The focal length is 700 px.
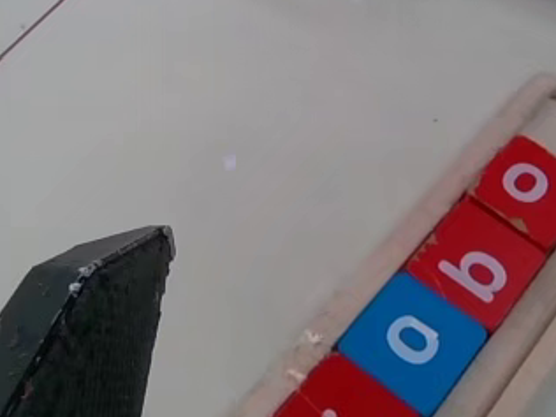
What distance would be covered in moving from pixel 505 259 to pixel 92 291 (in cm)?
14.9

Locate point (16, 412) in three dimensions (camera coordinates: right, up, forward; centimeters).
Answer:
(-2.2, -1.8, 6.2)

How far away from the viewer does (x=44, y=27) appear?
0.254 metres

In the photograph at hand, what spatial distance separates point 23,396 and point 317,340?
0.435 feet

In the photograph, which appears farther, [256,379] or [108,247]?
[256,379]

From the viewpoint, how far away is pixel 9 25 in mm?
252

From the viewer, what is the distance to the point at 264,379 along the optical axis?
0.185m

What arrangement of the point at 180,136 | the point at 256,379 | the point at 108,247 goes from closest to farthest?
the point at 108,247 < the point at 256,379 < the point at 180,136

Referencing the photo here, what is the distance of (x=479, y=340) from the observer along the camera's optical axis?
18.6cm

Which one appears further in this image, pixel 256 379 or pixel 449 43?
pixel 449 43

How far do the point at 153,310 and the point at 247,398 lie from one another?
93 millimetres

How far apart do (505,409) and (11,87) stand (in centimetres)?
18.7

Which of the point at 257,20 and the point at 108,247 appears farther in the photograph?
the point at 257,20

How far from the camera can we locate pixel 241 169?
21.9cm

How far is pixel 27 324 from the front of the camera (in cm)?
7.0

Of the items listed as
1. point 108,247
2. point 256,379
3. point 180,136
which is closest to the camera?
point 108,247

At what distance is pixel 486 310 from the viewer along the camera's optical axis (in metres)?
0.190

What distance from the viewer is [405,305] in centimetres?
19.3

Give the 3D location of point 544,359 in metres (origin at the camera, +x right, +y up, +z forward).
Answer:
(0.073, -0.042, 0.184)

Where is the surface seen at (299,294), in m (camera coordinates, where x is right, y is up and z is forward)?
(0.006, -0.024, 0.196)

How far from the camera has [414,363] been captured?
0.184 metres

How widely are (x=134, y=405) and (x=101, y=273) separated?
0.81 inches

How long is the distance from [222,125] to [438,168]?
0.072 m
